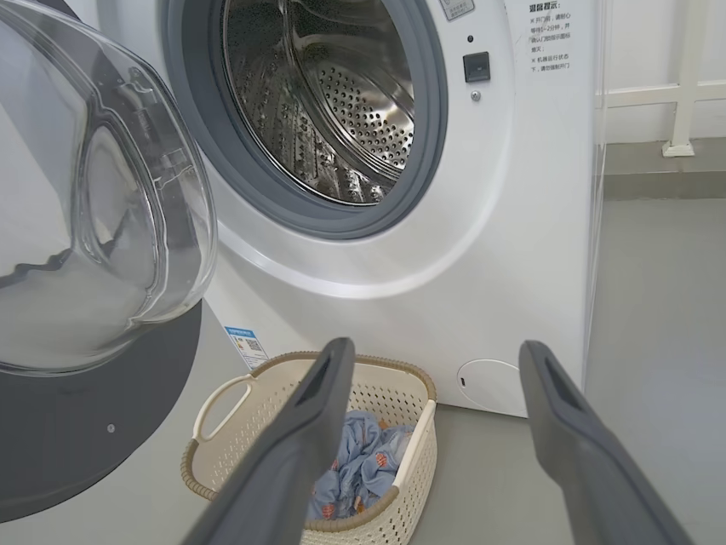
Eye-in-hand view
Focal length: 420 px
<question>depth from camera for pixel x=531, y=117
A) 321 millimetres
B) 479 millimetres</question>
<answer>A</answer>
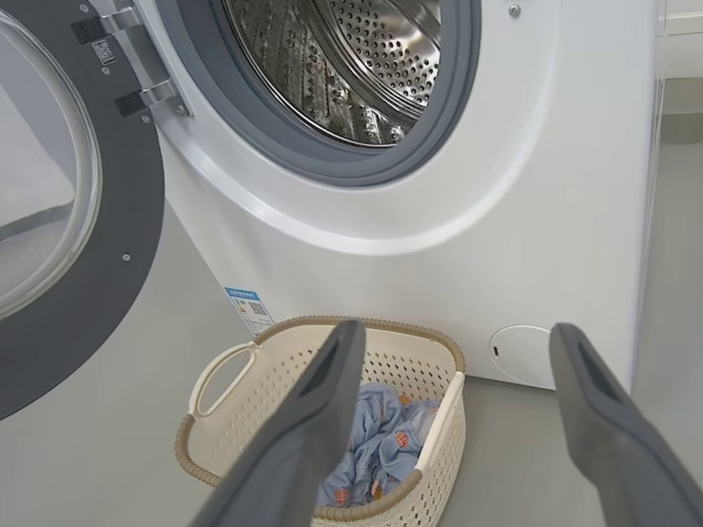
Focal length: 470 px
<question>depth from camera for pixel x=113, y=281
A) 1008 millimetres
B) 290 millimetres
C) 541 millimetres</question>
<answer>C</answer>
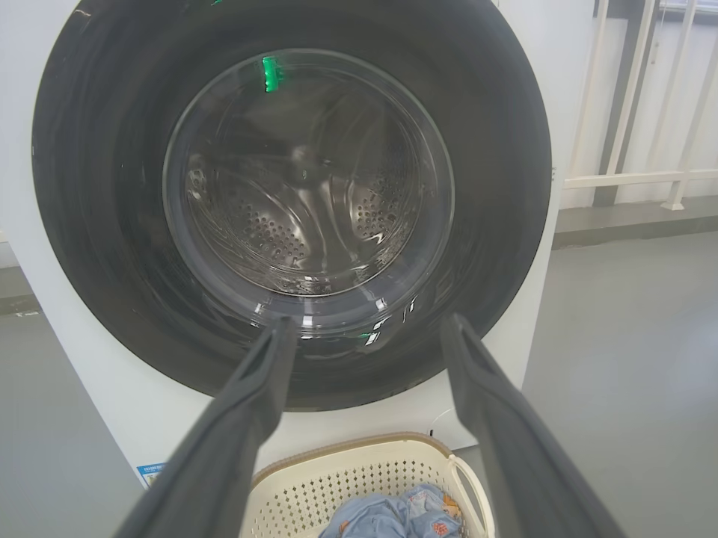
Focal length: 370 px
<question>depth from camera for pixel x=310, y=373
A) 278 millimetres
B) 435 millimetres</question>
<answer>B</answer>
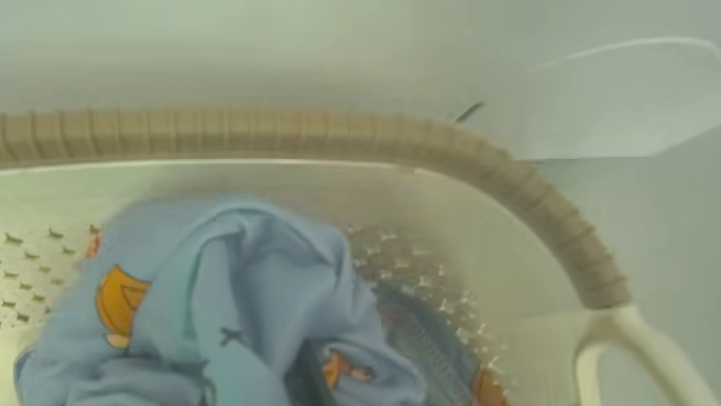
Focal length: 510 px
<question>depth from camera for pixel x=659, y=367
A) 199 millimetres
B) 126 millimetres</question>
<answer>B</answer>
